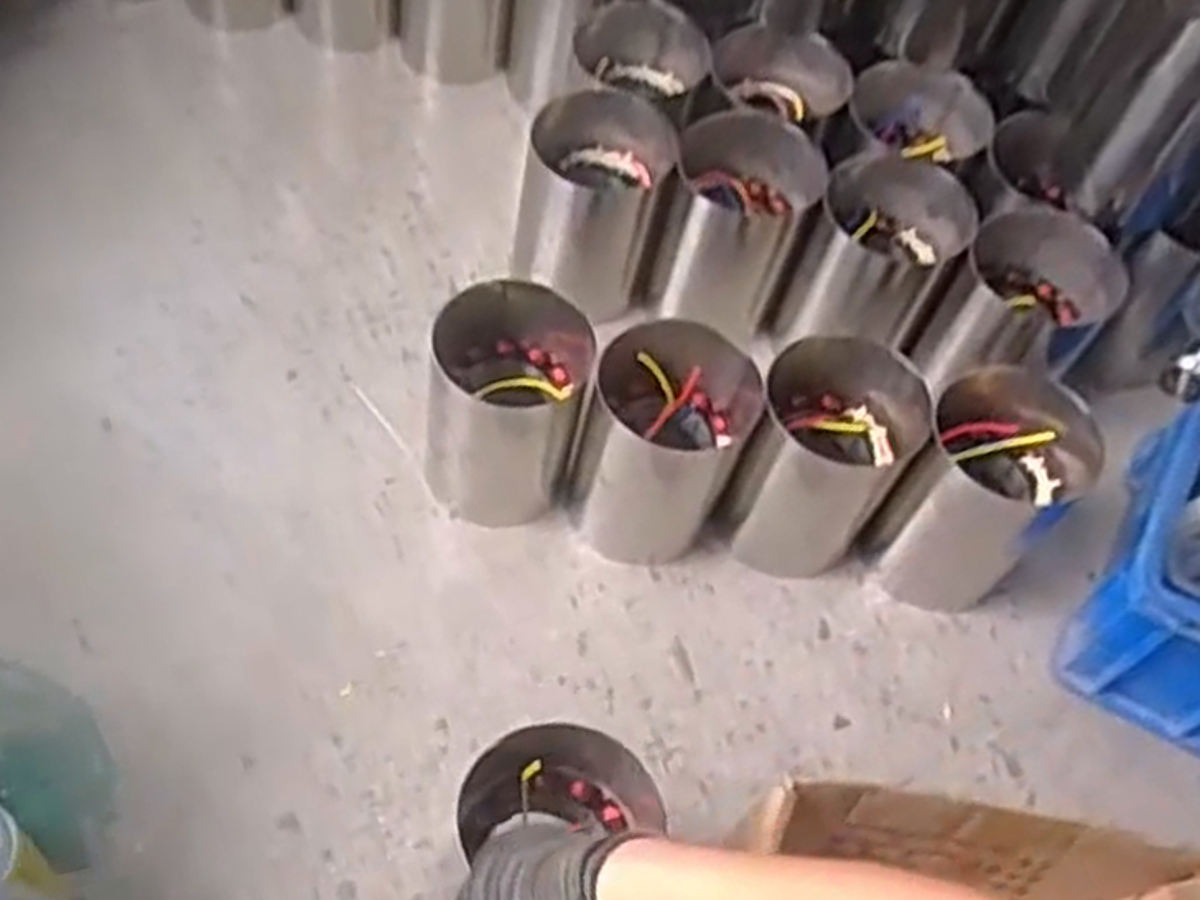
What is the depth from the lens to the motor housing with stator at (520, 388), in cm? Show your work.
Edge pixels: (509, 278), (509, 527)
Actual size parallel to the image plane ≈ 19.8 cm
Apparent size = 527 - 278 = 249 px
Focal length ≈ 1200 px
Depth = focal length * actual size / apparent size = 1200 * 19.8 / 249 = 95.4 cm
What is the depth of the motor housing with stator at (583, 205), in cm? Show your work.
Edge pixels: (629, 92), (564, 297)
Actual size parallel to the image plane ≈ 19.2 cm
Apparent size = sqrt((629 - 564)^2 + (297 - 92)^2) = 215 px
Depth = focal length * actual size / apparent size = 1200 * 19.2 / 215 = 107.2 cm
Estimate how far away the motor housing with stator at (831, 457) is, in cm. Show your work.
Edge pixels: (867, 338), (793, 578)
Actual size parallel to the image plane ≈ 19.8 cm
Apparent size = sqrt((867 - 793)^2 + (578 - 338)^2) = 251 px
Depth = focal length * actual size / apparent size = 1200 * 19.8 / 251 = 94.7 cm
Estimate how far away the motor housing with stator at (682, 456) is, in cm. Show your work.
Edge pixels: (663, 318), (663, 564)
Actual size parallel to the image plane ≈ 19.3 cm
Apparent size = 564 - 318 = 246 px
Depth = focal length * actual size / apparent size = 1200 * 19.3 / 246 = 94.1 cm
